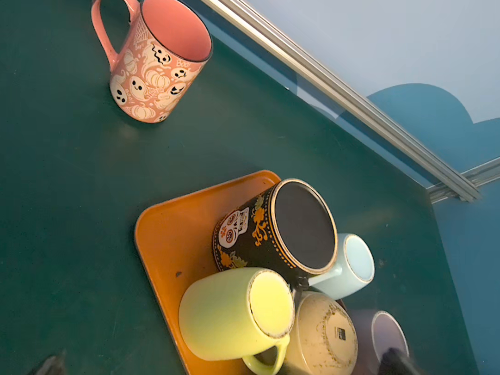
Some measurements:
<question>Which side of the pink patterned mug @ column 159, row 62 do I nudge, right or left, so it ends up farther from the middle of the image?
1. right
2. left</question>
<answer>1</answer>
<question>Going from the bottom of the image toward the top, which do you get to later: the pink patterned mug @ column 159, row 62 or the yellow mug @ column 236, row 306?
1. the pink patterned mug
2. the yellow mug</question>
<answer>1</answer>
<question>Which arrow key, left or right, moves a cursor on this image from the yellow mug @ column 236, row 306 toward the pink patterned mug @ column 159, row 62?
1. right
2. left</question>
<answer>2</answer>
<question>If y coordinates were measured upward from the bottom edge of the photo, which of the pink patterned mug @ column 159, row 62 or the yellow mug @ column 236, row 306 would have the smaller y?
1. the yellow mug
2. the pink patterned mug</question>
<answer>1</answer>
